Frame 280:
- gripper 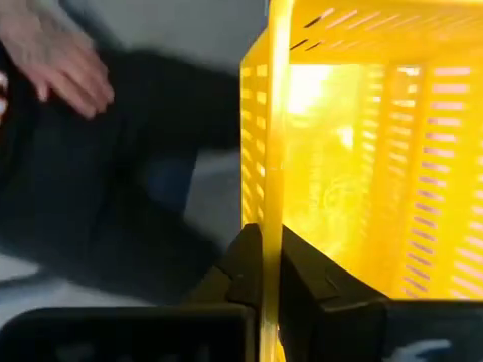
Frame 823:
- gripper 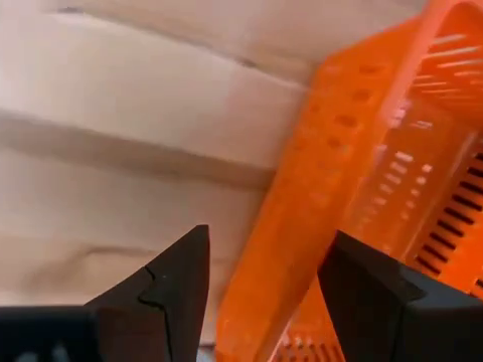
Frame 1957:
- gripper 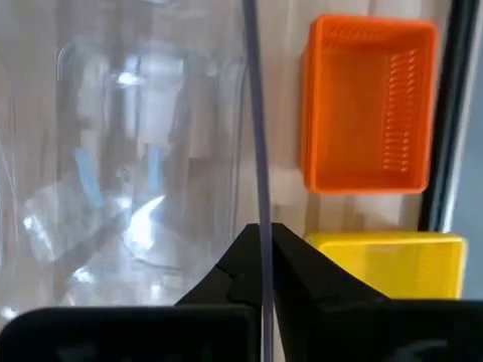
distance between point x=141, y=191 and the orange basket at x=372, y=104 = 262mm
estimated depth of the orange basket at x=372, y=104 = 353mm
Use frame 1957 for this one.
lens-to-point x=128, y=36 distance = 311mm
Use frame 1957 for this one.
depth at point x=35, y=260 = 326mm
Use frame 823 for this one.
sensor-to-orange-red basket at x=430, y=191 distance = 168mm
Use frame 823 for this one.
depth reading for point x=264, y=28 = 117mm
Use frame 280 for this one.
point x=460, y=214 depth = 178mm
